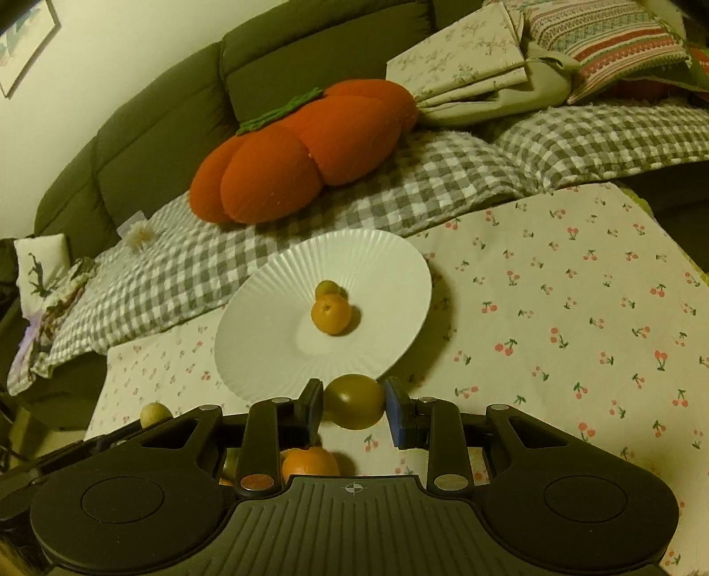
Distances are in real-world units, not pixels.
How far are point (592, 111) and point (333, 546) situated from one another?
575 millimetres

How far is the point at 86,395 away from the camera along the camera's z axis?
0.642 metres

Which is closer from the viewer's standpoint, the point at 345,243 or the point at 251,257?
the point at 345,243

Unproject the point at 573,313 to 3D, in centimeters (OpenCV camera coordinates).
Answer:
(17.7, 0.5, 22.8)

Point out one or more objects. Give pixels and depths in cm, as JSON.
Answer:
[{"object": "orange", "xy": [310, 463], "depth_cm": 19.8}, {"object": "dark olive-green fruit", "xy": [355, 401], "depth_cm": 12.6}]

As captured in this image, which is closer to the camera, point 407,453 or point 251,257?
point 407,453

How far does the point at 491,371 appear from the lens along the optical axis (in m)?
0.229

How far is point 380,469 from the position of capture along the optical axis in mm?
210

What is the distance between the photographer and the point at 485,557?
0.037 m

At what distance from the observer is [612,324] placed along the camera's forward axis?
20.5cm

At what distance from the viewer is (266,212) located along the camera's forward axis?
37.4cm

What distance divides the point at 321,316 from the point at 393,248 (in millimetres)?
95

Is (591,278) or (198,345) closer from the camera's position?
(591,278)

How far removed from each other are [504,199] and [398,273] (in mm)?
159

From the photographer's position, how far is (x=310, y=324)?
1.094ft

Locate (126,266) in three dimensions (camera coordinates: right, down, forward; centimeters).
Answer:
(-48.9, -8.7, 58.1)

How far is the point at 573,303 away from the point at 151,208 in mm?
1093

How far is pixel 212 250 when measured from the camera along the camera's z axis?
0.435 m
